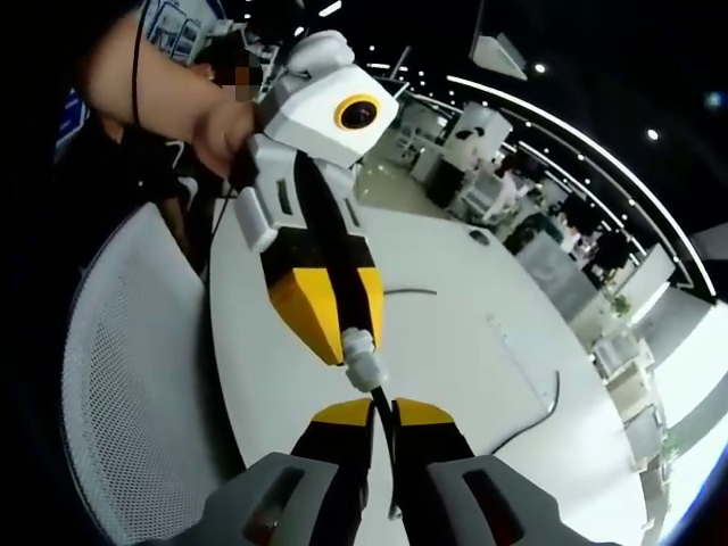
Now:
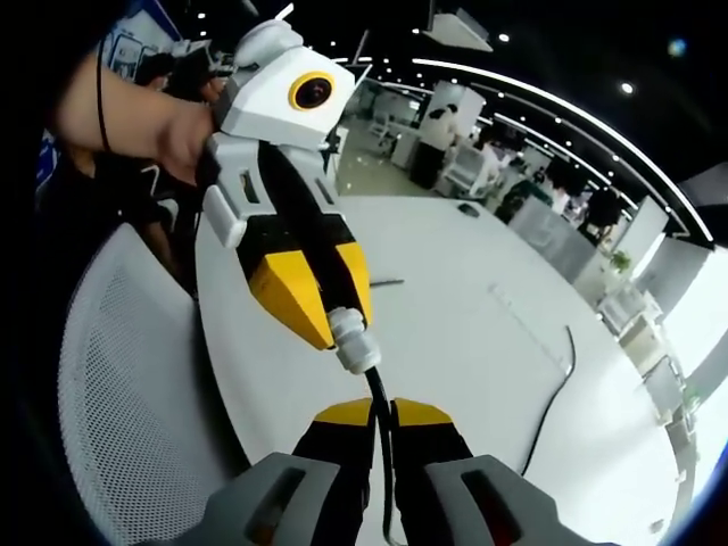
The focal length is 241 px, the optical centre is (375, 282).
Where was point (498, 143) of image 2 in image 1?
[519, 172]
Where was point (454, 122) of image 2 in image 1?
[479, 145]
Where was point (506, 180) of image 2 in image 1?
[521, 209]
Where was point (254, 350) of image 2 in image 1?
[257, 345]
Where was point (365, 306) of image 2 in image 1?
[376, 329]
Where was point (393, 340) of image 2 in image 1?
[389, 355]
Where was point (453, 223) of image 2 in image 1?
[463, 249]
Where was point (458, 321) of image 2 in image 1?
[453, 346]
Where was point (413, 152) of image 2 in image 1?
[434, 169]
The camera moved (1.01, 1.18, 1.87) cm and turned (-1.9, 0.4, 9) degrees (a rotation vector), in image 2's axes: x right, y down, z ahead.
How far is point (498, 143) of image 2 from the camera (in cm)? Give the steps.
Same point in image 1: (519, 172)
Lens distortion: too large to triangulate
Estimated depth: about 245.5 cm
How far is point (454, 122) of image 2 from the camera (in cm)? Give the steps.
Same point in image 1: (479, 145)
Lens distortion: too large to triangulate
Estimated depth: about 267.9 cm
